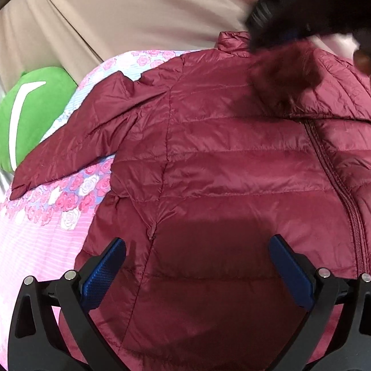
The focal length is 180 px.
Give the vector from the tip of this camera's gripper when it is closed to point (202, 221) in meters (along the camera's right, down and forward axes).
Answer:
(0.006, -0.009, 0.007)

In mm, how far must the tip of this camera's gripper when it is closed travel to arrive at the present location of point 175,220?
24

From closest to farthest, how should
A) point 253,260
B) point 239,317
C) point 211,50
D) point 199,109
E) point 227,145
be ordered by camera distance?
point 239,317, point 253,260, point 227,145, point 199,109, point 211,50

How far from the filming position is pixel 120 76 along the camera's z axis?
0.267 metres

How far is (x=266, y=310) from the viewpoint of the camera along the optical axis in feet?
0.276

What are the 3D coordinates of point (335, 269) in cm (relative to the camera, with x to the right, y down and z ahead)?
(10.8, 6.1, 8.1)

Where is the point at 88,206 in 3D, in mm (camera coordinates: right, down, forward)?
(-123, 26, 196)

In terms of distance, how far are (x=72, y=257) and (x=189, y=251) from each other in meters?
0.140

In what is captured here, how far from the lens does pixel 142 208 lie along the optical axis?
16.2 cm

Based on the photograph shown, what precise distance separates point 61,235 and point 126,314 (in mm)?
142

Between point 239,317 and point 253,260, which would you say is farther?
point 253,260

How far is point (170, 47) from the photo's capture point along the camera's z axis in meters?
0.323

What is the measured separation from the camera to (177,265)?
0.398 ft

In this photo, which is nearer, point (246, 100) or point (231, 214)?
point (231, 214)

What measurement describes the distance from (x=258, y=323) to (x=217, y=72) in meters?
0.334

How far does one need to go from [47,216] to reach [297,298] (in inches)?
12.23

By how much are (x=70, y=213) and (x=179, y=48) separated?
406 millimetres

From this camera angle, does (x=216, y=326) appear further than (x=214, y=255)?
No

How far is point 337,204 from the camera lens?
10.8 centimetres

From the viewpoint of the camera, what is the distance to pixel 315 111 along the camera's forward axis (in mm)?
162

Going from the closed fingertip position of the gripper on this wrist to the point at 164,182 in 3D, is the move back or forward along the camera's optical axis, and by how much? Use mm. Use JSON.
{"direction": "forward", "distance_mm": 43}

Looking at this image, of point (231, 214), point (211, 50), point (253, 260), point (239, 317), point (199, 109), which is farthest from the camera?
point (211, 50)

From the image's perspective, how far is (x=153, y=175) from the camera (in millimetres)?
183

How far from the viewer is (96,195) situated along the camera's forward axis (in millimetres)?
203

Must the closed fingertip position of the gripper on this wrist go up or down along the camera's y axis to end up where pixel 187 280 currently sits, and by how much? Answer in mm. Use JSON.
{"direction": "down", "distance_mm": 31}

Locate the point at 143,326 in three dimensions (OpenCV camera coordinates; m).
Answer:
(-0.034, 0.105, 0.098)

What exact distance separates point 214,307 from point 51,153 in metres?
0.392
